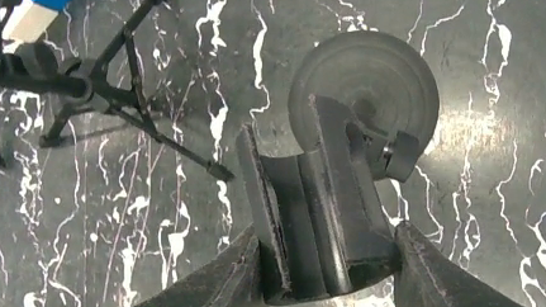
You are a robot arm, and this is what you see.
Tell the distance of the fingers tips to the tripod stand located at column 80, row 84. Answer in a sentence.
Measured at the fingertips, my distance to the tripod stand is 10.9 inches.
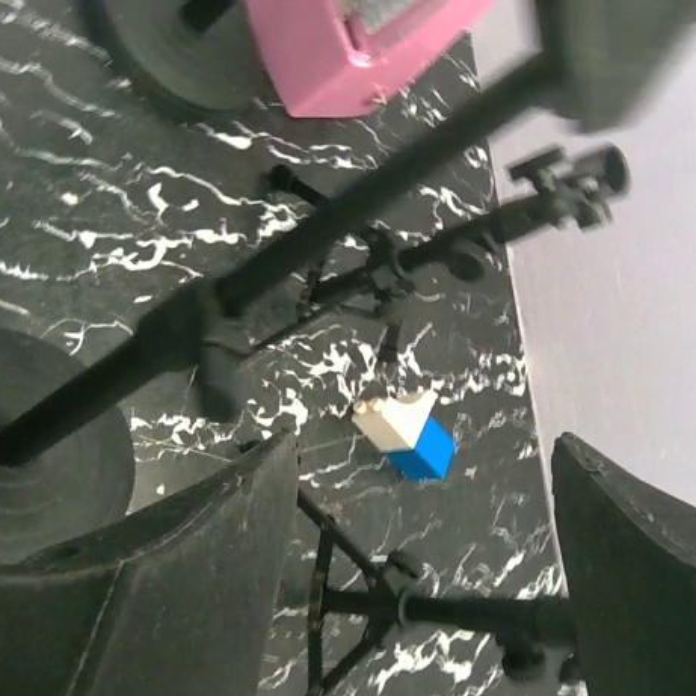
Tell the distance of the fingers tips to the round-base stand located at column 8, row 514. Answer in a sentence.
Measured at the fingertips, my distance to the round-base stand located at column 8, row 514 is 7.9 inches.
